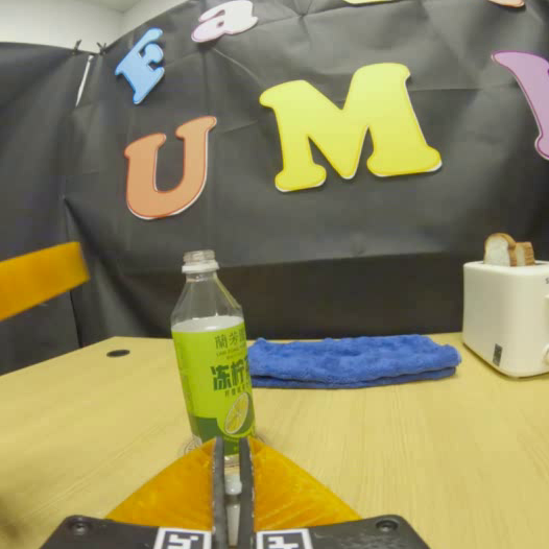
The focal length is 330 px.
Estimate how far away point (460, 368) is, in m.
0.384
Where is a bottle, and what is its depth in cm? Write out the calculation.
Position in the image: (212, 395)
Edge pixels: (176, 356), (247, 348)
Apparent span = sqrt((247 - 176)^2 + (356 - 348)^2) = 71 px
Real span ≈ 5.0 cm
Distance = focal length * real span / apparent span = 330 * 5.0 / 71 = 23.2 cm
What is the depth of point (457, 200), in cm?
48.3
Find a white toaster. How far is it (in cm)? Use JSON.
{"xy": [518, 295], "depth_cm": 28.9}
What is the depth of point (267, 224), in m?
0.680
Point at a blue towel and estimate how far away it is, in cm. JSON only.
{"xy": [370, 360], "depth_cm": 43.2}
